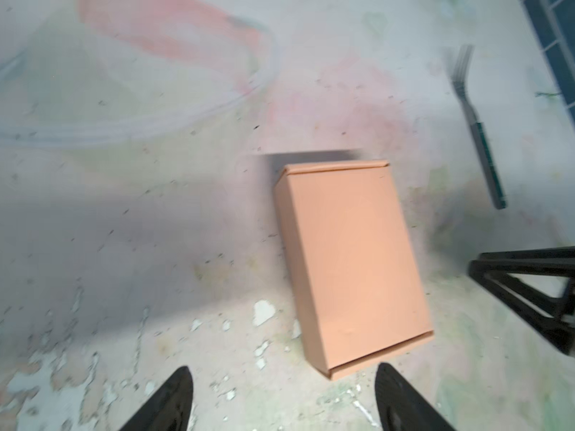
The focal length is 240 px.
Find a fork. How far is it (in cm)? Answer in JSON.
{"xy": [477, 126], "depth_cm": 34.0}
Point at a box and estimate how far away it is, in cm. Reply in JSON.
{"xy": [354, 261], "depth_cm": 19.7}
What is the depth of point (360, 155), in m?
0.277
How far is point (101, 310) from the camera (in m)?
0.176
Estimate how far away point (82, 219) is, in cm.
18.4
